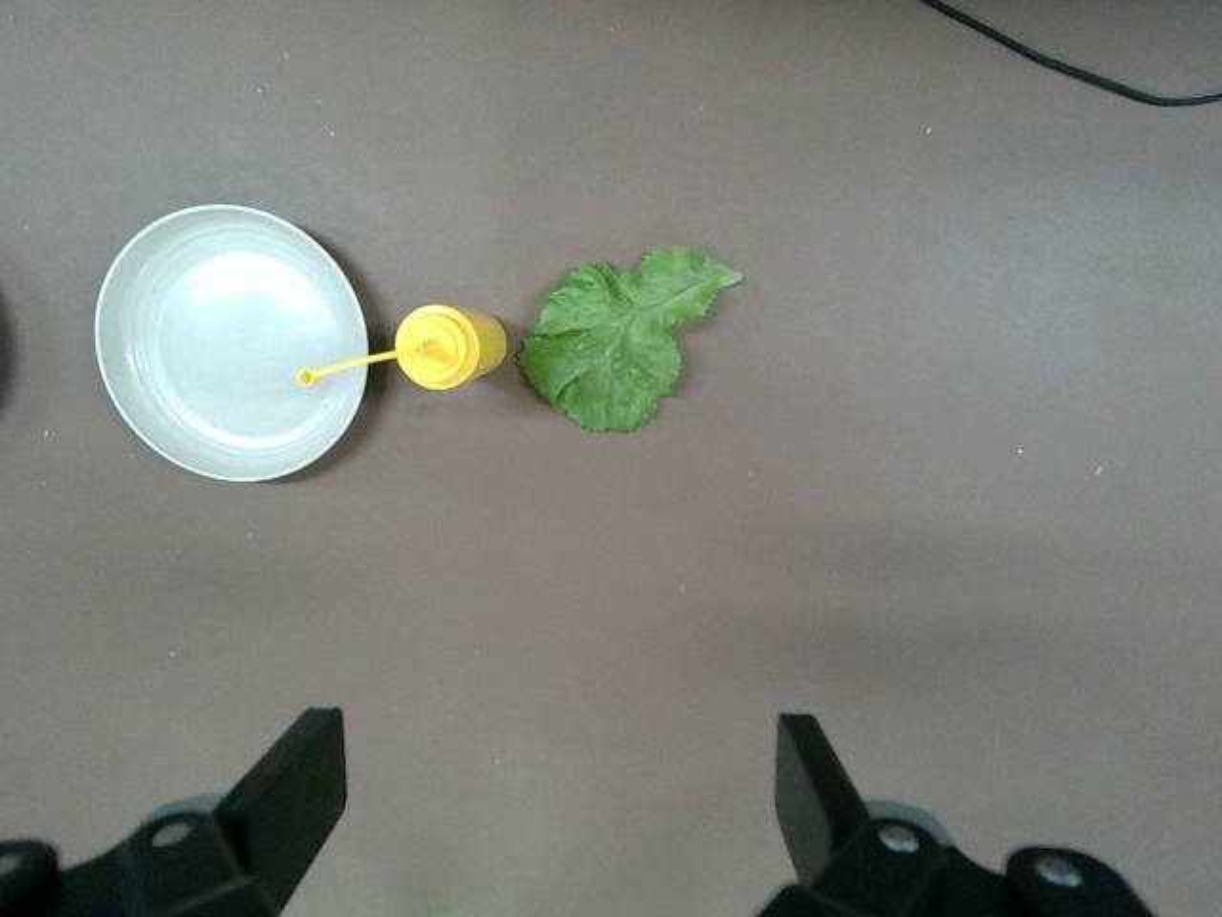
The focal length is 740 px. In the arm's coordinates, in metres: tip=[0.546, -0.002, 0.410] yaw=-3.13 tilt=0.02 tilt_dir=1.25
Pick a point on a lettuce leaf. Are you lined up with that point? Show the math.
Lettuce leaf: at (600, 354)
Going straight down, the gripper lands at: (600, 467)
Offset right in the picture ≈ 0.002 m
Offset up in the picture ≈ 0.086 m
Picture right, in the arm's axes = (cos(yaw), sin(yaw)) = (cos(-3.13), sin(-3.13)) = (-1.000, -0.012)
Picture up, in the arm's axes = (-sin(yaw), cos(yaw)) = (0.012, -1.000)
Move = offset right · picture right + offset up · picture up = 0.002 · (-1.000, -0.012) + 0.086 · (0.012, -1.000) = (-0.001, -0.086) m
New position = tip + move = (0.546, -0.002) + (-0.001, -0.086) = (0.545, -0.088) m
Length of the move = √((-0.001)² + (-0.086)²) = 0.086 m
Lined up (within 0.02 m)? 0.086 ≥ 0.02, so no
